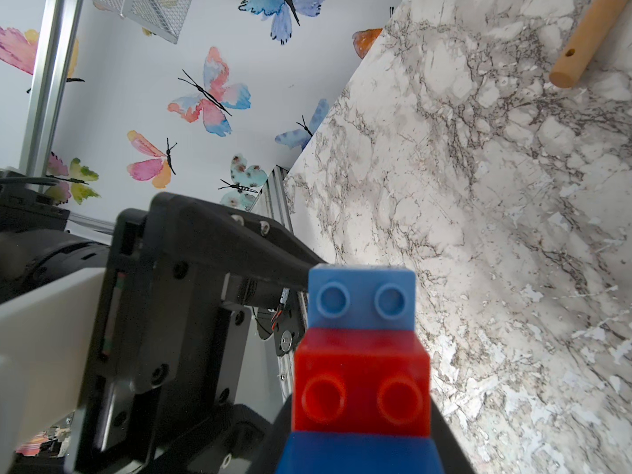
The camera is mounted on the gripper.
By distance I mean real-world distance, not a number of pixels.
the spot at pixel <492, 350>–the spot at pixel <195, 158> distance: 65 cm.
which farther the spot at pixel <492, 350> or the spot at pixel <126, 189>: The spot at pixel <126, 189>.
the spot at pixel <381, 136> depth from viewpoint: 43 cm.
